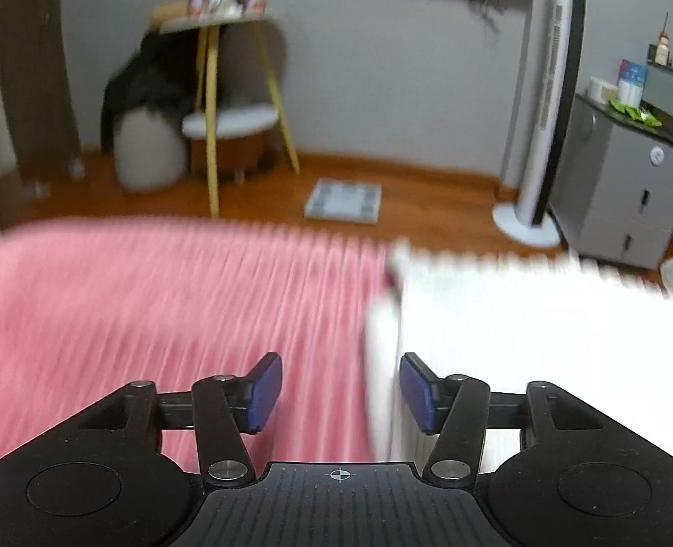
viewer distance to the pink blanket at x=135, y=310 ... 10 in.
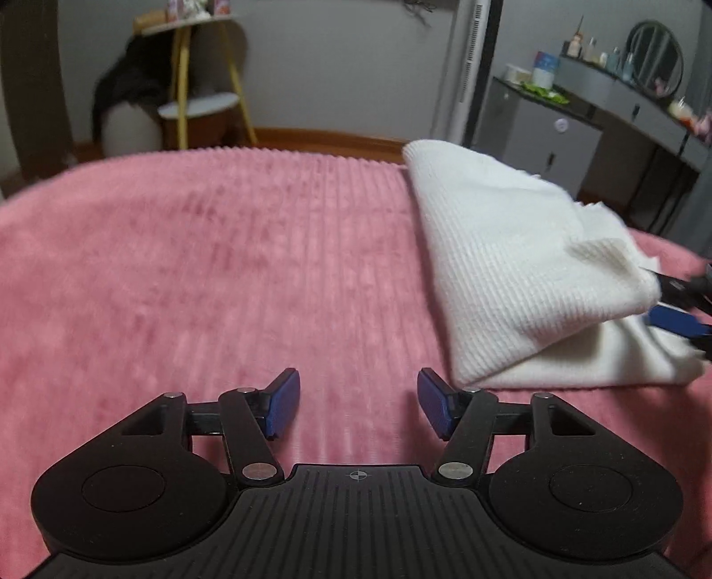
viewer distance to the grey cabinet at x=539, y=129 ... 39 in.
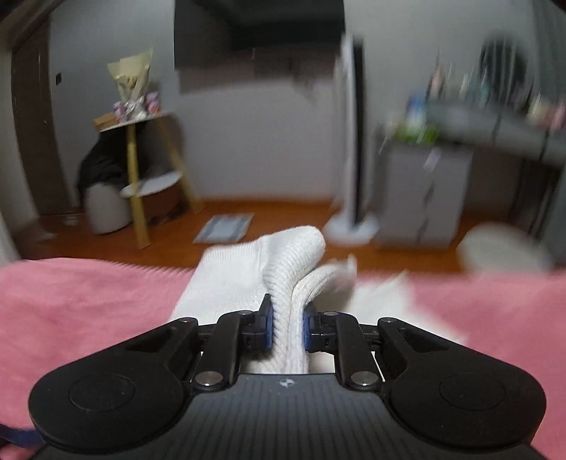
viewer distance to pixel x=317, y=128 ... 56 in.
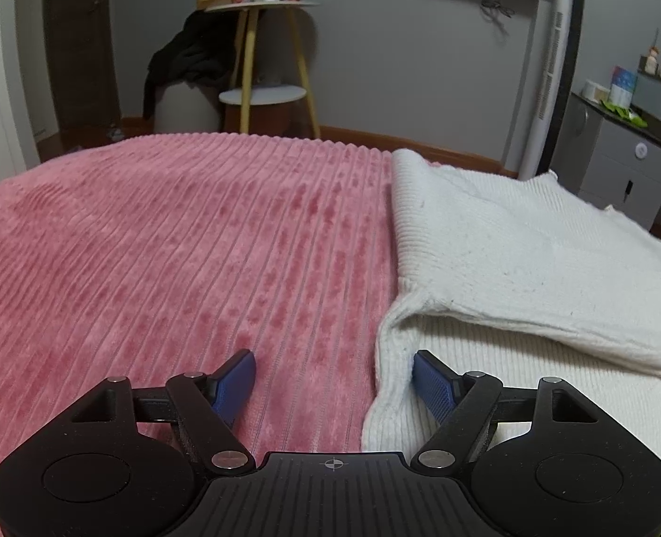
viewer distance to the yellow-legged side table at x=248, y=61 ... 45 in.
